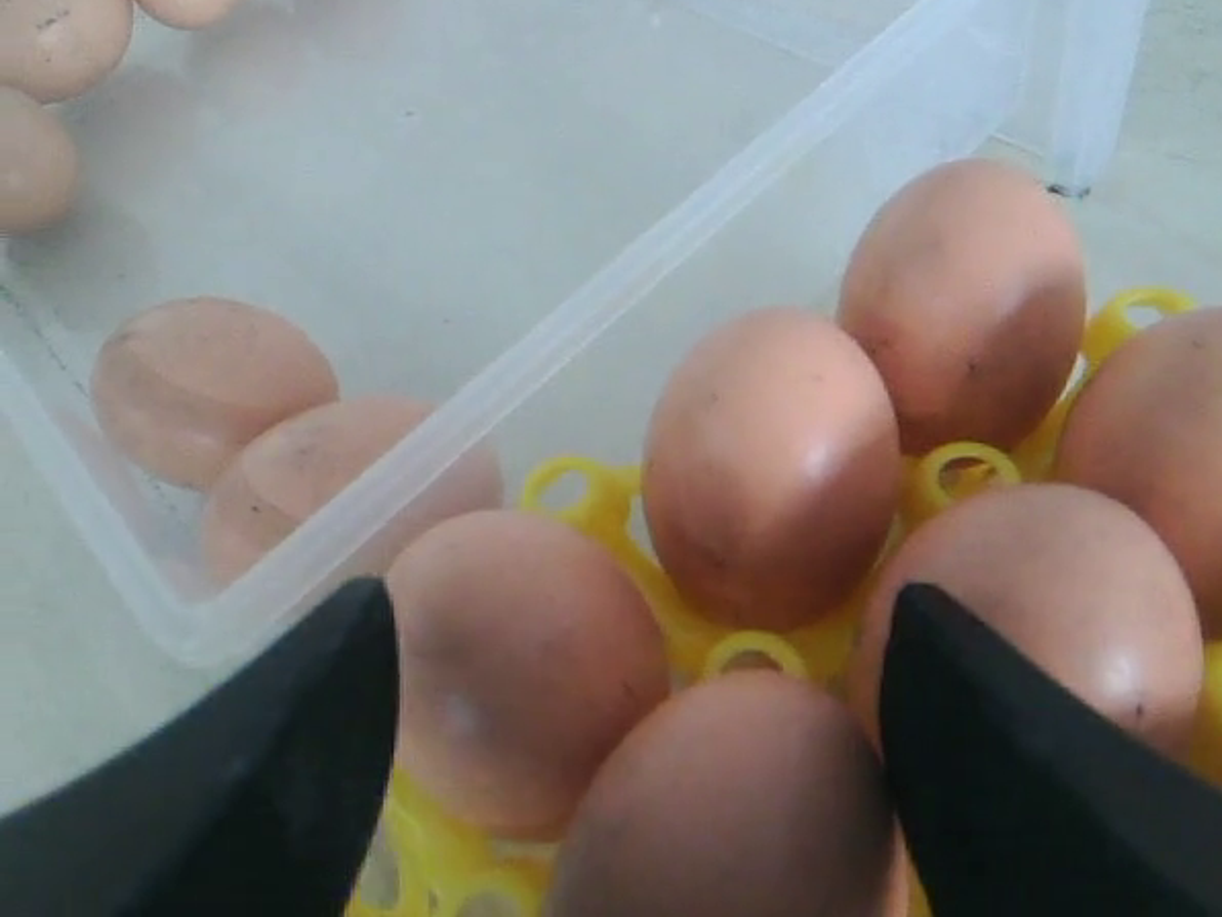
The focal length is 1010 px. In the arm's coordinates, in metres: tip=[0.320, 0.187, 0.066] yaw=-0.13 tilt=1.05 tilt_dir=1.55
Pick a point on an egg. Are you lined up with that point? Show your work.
Egg: pixel (728, 794)
Spot straight below the gripper: (672, 712)
Offset right in the picture ≈ 0.010 m
Offset up in the picture ≈ -0.019 m
Picture right, in the arm's axes = (cos(yaw), sin(yaw)) = (cos(-0.13), sin(-0.13)) = (0.992, -0.130)
Picture up, in the arm's axes = (-sin(yaw), cos(yaw)) = (0.130, 0.992)
Move = offset right · picture right + offset up · picture up = 0.010 · (0.992, -0.130) + (-0.019) · (0.130, 0.992) = (0.007, -0.020) m
New position = tip + move = (0.320, 0.187) + (0.007, -0.020) = (0.327, 0.167) m
Distance to move = √(0.007² + (-0.020)²) = 0.021 m
Lined up (within 0.02 m)? 0.021 ≥ 0.02, so no
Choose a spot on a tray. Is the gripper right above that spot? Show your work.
Tray: pixel (942, 472)
Spot straight below the gripper: (672, 712)
Offset right in the picture ≈ 0.043 m
Offset up in the picture ≈ 0.041 m
Picture right, in the arm's axes = (cos(yaw), sin(yaw)) = (cos(-0.13), sin(-0.13)) = (0.992, -0.130)
Picture up, in the arm's axes = (-sin(yaw), cos(yaw)) = (0.130, 0.992)
Move = offset right · picture right + offset up · picture up = 0.043 · (0.992, -0.130) + 0.041 · (0.130, 0.992) = (0.048, 0.035) m
New position = tip + move = (0.320, 0.187) + (0.048, 0.035) = (0.368, 0.222) m
Distance to move = √(0.048² + 0.035²) = 0.059 m
Lined up (within 0.02 m)? 0.059 ≥ 0.02, so no
